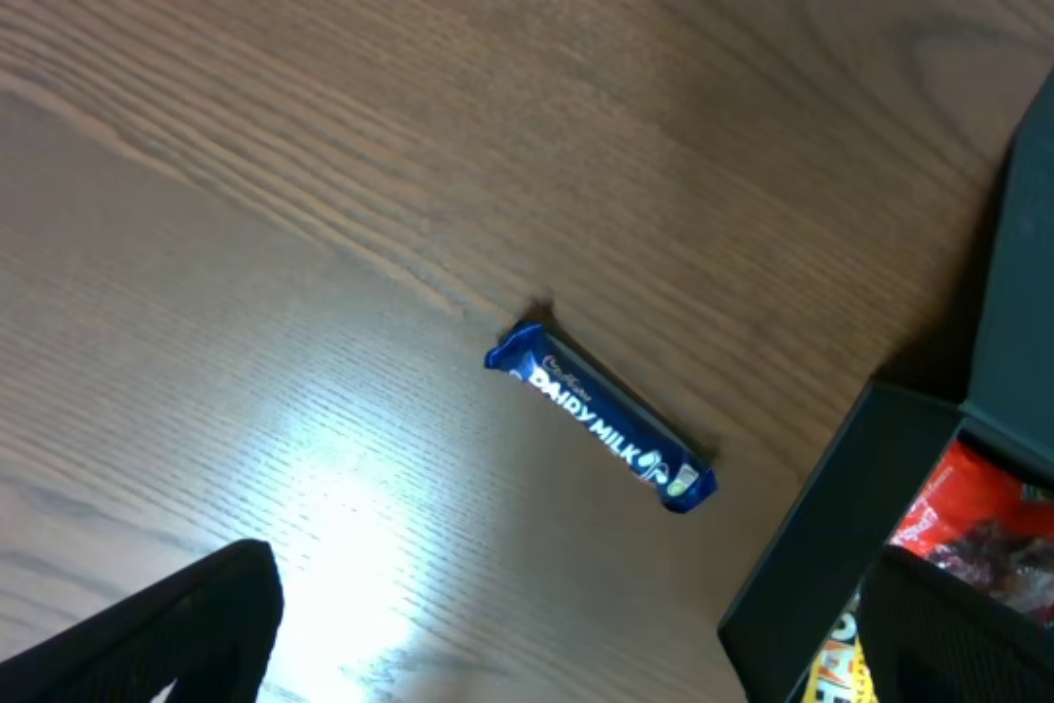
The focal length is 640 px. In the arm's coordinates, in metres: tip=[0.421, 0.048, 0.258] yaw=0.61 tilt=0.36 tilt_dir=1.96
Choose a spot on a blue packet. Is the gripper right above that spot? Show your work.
Blue packet: at (531, 354)
Spot straight below the gripper: (524, 369)
Gap right in the image ≈ 0.004 m
Gap up in the image ≈ 0.007 m
Image right, in the arm's axes = (cos(yaw), sin(yaw)) = (cos(0.61), sin(0.61)) = (0.820, 0.573)
Image up, in the arm's axes = (-sin(yaw), cos(yaw)) = (-0.573, 0.820)
Move = gap right · image right + gap up · image up = 0.004 · (0.820, 0.573) + 0.007 · (-0.573, 0.820) = (-0.001, 0.008) m
Goal = tip + move = (0.421, 0.048) + (-0.001, 0.008) = (0.420, 0.056) m
Distance to move = √((-0.001)² + 0.008²) = 0.008 m
Lined up (within 0.02 m)? 0.008 < 0.02, so yes
